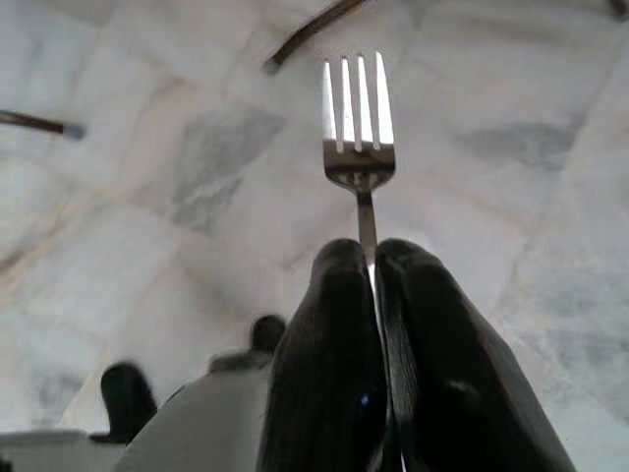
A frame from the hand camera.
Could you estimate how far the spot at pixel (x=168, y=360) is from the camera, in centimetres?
It's 62.3 cm away.

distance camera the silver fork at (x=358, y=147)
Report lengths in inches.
4.8 in, roughly.

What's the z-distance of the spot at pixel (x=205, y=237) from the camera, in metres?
Depth: 0.654 m.

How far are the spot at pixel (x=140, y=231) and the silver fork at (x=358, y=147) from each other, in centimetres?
62.5 cm or so.

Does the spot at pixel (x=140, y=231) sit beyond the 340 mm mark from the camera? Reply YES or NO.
YES

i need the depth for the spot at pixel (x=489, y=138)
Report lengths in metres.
I'd say 0.652 m.

